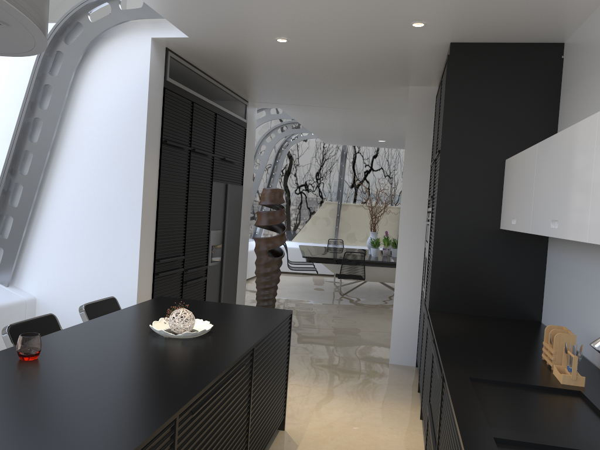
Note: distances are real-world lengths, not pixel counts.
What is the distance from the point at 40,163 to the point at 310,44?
250 cm

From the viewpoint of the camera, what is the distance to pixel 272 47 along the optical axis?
4348 millimetres

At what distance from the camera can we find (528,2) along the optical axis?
3.13 metres

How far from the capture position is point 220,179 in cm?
599

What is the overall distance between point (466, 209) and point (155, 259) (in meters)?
2.68

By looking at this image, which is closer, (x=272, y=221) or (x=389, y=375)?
(x=389, y=375)

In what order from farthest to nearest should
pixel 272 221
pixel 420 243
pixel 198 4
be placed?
pixel 272 221 → pixel 420 243 → pixel 198 4

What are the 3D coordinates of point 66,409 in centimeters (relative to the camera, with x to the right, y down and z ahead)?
(-78, 62, 174)

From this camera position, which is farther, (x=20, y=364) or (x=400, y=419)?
(x=400, y=419)

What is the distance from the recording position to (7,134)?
4.36 m

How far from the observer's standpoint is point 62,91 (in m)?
4.40

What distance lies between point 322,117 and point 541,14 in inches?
175

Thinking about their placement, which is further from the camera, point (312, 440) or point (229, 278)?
point (229, 278)

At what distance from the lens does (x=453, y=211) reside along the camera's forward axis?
3944 millimetres

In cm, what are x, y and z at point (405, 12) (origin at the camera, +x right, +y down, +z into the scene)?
(69, -139, 340)

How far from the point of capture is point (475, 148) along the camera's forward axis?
3904 millimetres

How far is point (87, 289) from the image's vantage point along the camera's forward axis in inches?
177

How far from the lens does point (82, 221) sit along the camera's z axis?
448 cm

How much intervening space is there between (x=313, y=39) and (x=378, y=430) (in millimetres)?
3002

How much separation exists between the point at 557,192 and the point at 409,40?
196cm

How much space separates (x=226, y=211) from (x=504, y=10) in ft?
12.7

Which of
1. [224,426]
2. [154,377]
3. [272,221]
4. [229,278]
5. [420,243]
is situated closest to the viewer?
[154,377]

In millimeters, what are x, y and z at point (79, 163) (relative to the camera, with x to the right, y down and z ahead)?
(-1896, -533, 4477)
